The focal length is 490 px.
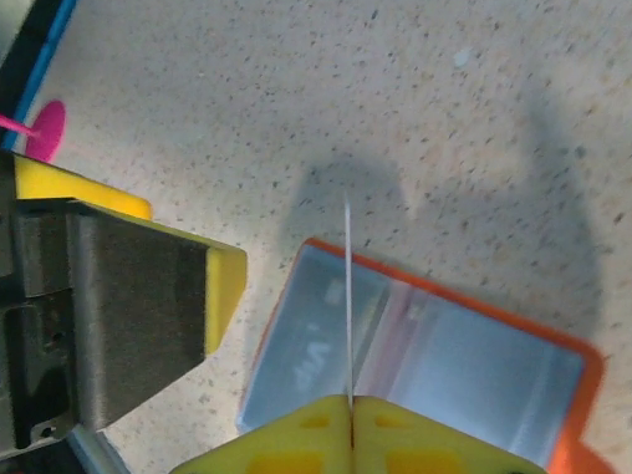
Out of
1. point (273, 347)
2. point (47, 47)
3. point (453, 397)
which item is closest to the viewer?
point (453, 397)

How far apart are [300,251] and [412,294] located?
6.5 cm

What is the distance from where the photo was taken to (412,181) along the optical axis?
0.221m

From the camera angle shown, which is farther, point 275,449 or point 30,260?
point 30,260

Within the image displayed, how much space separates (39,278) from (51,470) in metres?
0.274

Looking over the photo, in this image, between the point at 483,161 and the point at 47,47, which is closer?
the point at 483,161

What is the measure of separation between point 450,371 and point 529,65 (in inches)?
5.11

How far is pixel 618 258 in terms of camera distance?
0.532ft

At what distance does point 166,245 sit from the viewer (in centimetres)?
13.3

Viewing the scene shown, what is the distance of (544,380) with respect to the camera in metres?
0.155

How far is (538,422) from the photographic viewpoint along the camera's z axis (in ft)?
0.505

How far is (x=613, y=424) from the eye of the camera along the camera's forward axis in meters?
0.152

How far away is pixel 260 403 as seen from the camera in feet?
0.756

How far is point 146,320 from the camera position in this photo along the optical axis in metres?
0.134

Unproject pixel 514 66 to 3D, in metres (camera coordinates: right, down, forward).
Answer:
(0.085, -0.073, 0.202)

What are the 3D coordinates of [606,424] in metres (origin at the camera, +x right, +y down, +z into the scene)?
(0.096, 0.062, 0.153)

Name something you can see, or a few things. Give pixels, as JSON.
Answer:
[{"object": "card", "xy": [347, 300]}]

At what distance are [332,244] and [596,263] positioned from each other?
0.117 meters
